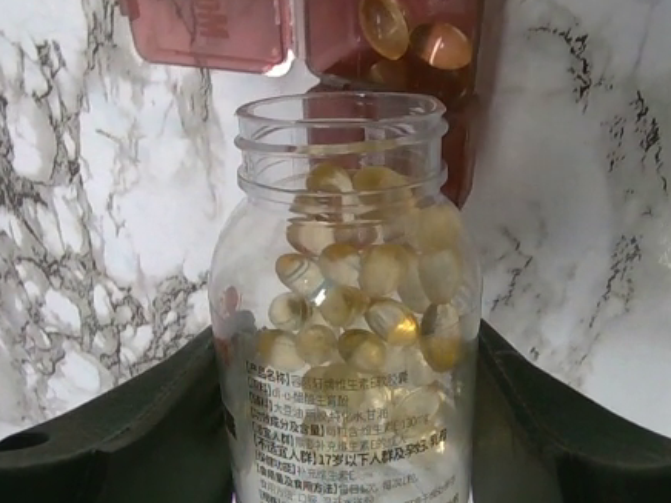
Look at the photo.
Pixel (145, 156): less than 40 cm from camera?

yes

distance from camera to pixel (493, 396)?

0.100 m

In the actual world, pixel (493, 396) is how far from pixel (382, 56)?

0.073 m

